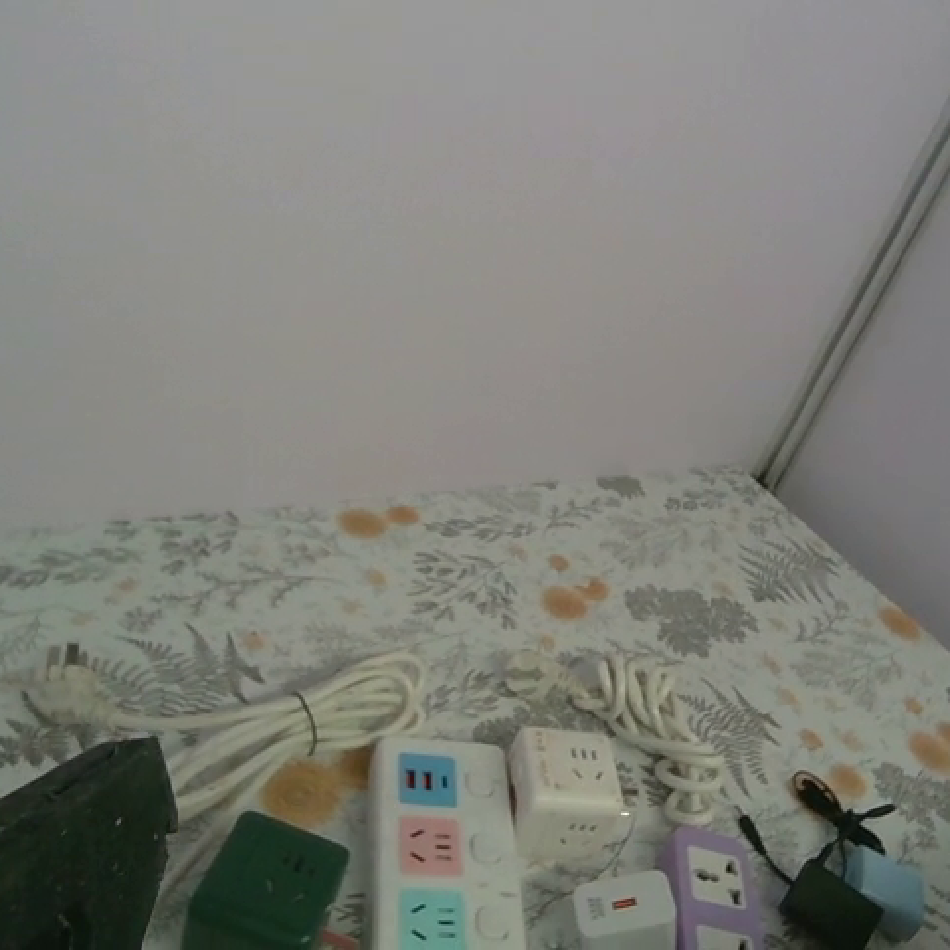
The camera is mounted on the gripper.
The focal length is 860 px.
Q1. A person faces the camera. To push the white charger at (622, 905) toward the green cube at (268, 891), which way should they slide it, their right or left?
a: left
b: right
A1. b

Q2. Suppose someone pokes the white charger so it slides left in the picture; does it go toward the centre or away from the centre of the frame?
a: away from the centre
b: toward the centre
A2. b

Q3. In an unaltered print of this photo, which half, left or right, should you tell a friend to check for the green cube at (268, 891)?
a: left
b: right
A3. a

